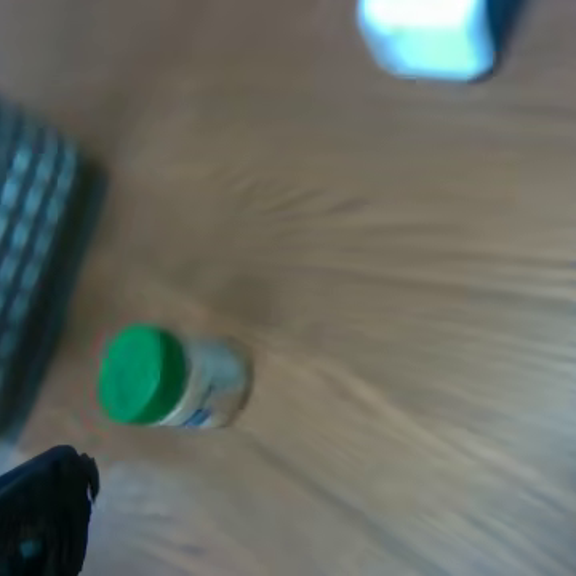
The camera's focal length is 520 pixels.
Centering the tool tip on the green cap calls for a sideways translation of 14.2cm to the left.
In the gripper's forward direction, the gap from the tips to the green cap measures 20.8cm.
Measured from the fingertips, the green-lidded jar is 27.3cm away.
